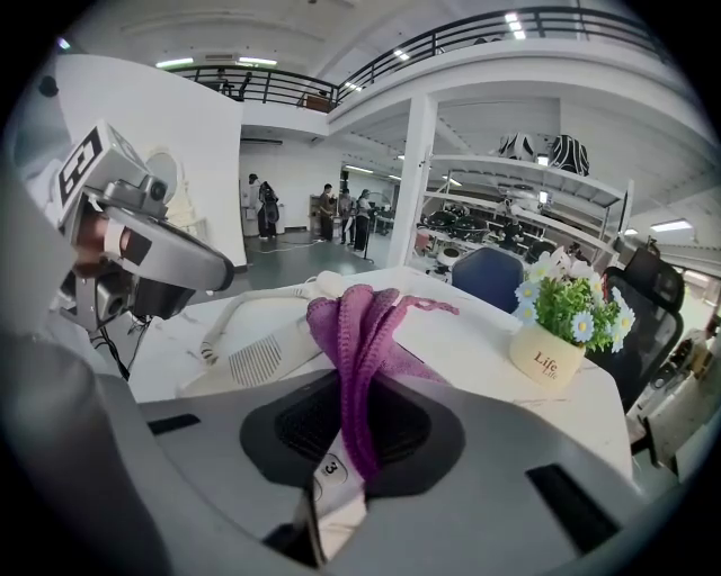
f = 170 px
How much is the distance from the surface at <291, 240> to the surface at <295, 159>, in m?
2.18 m
Quick one: depth of the surface at <295, 159>, in m?
3.67 m
Report the point-to-point distance between the surface at <296, 208> and the surface at <234, 338>. Answer in m.
4.93 m
Work out how far the surface at <281, 304> is from the camera's viewpoint. Answer in m.
0.30 m
The surface at <296, 208> and the surface at <234, 338>: which of them is farther from the lens?
The surface at <296, 208>
What's the distance between the surface at <282, 182> and the surface at <255, 143>, in m?
1.19 m
